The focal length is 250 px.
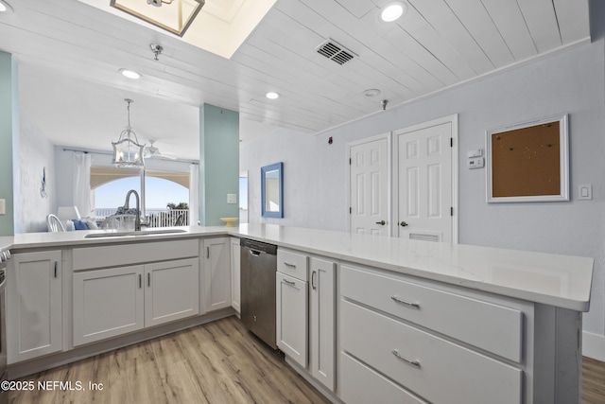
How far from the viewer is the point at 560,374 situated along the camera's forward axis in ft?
2.37

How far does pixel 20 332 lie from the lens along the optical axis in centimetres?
155

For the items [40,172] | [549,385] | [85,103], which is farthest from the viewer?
[40,172]

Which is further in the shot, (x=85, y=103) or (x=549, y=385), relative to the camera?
(x=85, y=103)

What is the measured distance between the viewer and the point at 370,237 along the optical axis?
189 cm

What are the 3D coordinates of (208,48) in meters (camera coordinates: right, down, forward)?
(-0.71, -1.15, 1.88)

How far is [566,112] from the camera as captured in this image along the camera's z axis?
193cm

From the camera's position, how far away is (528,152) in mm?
2084

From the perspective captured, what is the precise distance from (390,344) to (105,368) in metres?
1.92

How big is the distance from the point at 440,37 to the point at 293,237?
69.8 inches

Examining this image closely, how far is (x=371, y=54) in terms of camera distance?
1.93 meters

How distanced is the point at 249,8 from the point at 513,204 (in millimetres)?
2637

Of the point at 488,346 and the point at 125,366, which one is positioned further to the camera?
the point at 125,366

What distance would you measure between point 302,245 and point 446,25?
171 centimetres

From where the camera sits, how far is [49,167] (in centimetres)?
562

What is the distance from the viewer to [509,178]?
7.18 ft

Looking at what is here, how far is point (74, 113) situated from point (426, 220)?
5258 millimetres

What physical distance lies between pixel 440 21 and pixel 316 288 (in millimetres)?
1846

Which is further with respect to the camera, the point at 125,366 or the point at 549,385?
the point at 125,366

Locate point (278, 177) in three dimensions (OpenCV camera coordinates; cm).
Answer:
(-48, -49, 500)

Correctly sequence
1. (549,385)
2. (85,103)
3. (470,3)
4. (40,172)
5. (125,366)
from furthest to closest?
(40,172) > (85,103) > (125,366) > (470,3) > (549,385)

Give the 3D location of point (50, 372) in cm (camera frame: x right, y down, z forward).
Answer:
(-169, 114, 168)

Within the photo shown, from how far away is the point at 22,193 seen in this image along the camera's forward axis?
12.7 ft
